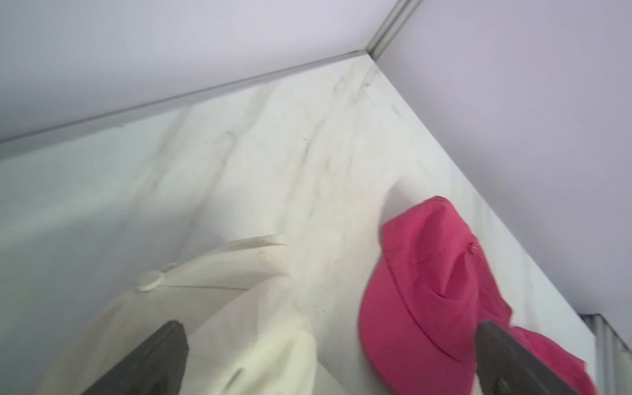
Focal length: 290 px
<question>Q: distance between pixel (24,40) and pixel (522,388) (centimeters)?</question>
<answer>33.8 centimeters</answer>
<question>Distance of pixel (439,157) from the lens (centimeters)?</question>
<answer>58.1 centimeters</answer>
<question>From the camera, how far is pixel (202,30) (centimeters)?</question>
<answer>31.1 centimeters</answer>
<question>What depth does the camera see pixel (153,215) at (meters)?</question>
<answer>0.288 meters</answer>
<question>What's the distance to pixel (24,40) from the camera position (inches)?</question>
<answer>8.6 inches</answer>
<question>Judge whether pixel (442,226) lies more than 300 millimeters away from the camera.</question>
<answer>Yes</answer>
